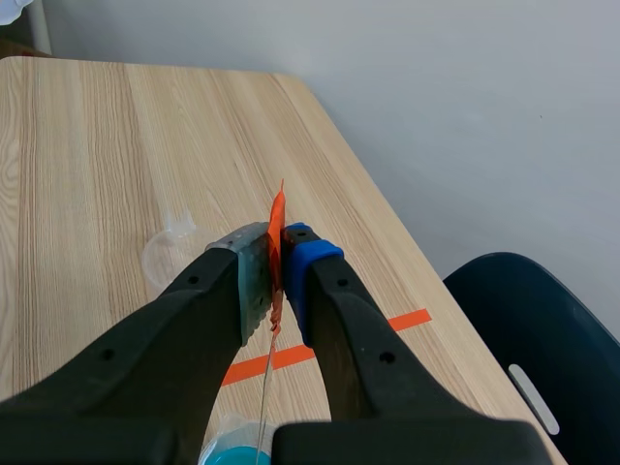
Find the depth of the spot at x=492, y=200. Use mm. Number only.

1050

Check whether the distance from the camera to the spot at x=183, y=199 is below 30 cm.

No.

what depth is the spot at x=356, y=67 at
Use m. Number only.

0.880

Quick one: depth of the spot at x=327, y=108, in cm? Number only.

96.5

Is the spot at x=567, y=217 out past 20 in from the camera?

Yes.

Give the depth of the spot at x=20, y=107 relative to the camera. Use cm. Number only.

59.4

